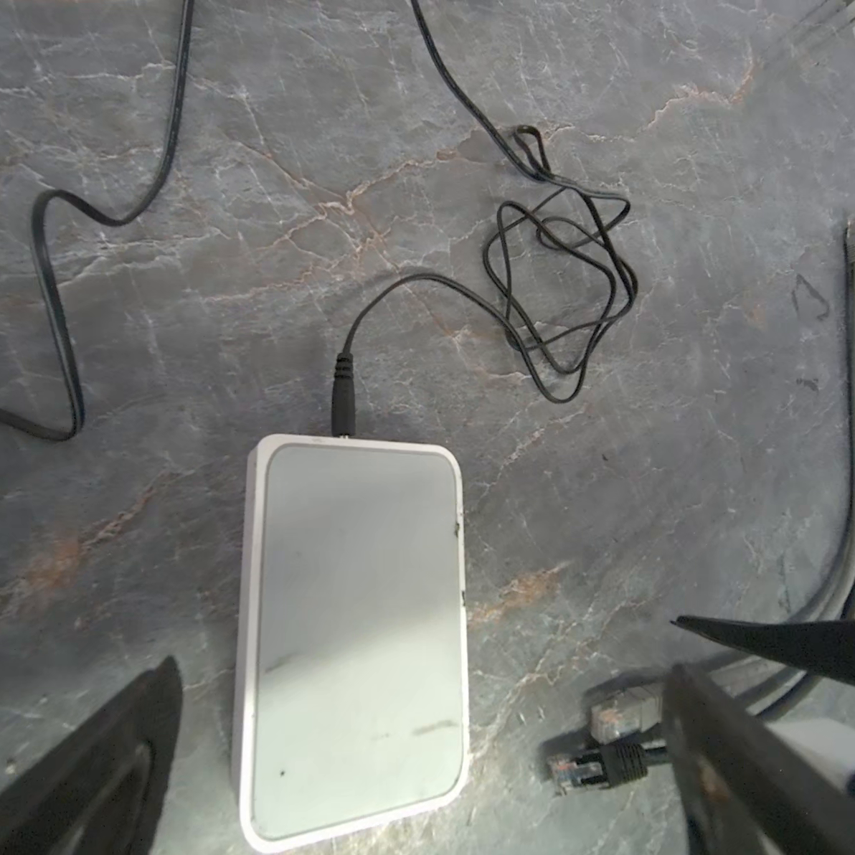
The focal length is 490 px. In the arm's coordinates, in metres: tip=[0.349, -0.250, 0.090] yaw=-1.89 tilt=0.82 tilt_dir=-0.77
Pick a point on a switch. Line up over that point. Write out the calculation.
Switch: at (351, 633)
Spot straight below the gripper: (323, 655)
Offset right in the picture ≈ 0.008 m
Offset up in the picture ≈ 0.005 m
Picture right, in the arm's axes = (cos(yaw), sin(yaw)) = (cos(-1.89), sin(-1.89)) = (-0.314, -0.949)
Picture up, in the arm's axes = (-sin(yaw), cos(yaw)) = (0.949, -0.314)
Move = offset right × picture right + offset up × picture up = 0.008 × (-0.314, -0.949) + 0.005 × (0.949, -0.314) = (0.002, -0.009) m
Target = tip + move = (0.349, -0.250) + (0.002, -0.009) = (0.351, -0.259) m
Distance to move = √(0.002² + (-0.009)²) = 0.009 m
Lined up before moving (within 0.02 m)? 0.009 < 0.02, so yes
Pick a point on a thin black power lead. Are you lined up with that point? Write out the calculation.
Thin black power lead: at (344, 388)
Spot straight below the gripper: (323, 655)
Offset right in the picture ≈ 0.004 m
Offset up in the picture ≈ 0.077 m
Picture right, in the arm's axes = (cos(yaw), sin(yaw)) = (cos(-1.89), sin(-1.89)) = (-0.314, -0.949)
Picture up, in the arm's axes = (-sin(yaw), cos(yaw)) = (0.949, -0.314)
Move = offset right × picture right + offset up × picture up = 0.004 × (-0.314, -0.949) + 0.077 × (0.949, -0.314) = (0.072, -0.028) m
Target = tip + move = (0.349, -0.250) + (0.072, -0.028) = (0.421, -0.278) m
Distance to move = √(0.072² + (-0.028)²) = 0.077 m
Lined up (within 0.02 m)? 0.077 ≥ 0.02, so no
